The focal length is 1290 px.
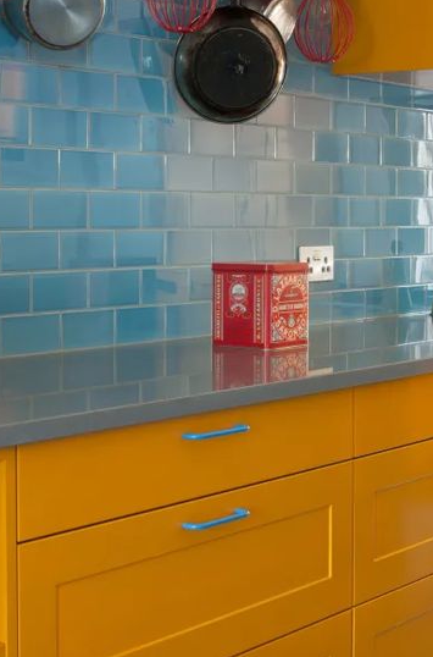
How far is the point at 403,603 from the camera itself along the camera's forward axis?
2.55m

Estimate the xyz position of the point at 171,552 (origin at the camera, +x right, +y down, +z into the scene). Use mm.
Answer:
(-68, 340, 2002)

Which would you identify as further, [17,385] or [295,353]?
[295,353]

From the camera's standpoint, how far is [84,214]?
2.63 metres

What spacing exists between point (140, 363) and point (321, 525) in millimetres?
447

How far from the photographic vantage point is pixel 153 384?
6.99ft

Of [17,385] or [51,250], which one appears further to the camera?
[51,250]

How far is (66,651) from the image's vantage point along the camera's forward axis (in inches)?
73.1

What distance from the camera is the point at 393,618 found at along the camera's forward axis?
252cm

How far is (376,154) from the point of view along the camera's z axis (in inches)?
136

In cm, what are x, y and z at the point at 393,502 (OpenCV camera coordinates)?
(34, 33, 251)

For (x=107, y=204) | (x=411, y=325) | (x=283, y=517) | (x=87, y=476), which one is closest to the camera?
(x=87, y=476)

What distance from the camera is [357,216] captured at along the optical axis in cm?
341

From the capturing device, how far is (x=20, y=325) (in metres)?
2.52

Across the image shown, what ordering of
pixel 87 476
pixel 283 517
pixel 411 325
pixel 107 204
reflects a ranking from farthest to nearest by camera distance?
pixel 411 325 → pixel 107 204 → pixel 283 517 → pixel 87 476

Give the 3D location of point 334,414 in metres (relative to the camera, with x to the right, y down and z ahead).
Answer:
(0.21, 0.15, 2.32)

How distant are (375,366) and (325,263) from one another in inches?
36.6

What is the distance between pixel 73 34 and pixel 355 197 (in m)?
1.12

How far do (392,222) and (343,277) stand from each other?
27 cm

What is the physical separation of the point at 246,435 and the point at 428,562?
684mm

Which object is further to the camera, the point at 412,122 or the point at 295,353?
the point at 412,122

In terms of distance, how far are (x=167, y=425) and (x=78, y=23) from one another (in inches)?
36.7

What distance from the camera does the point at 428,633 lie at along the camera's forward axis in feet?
8.63
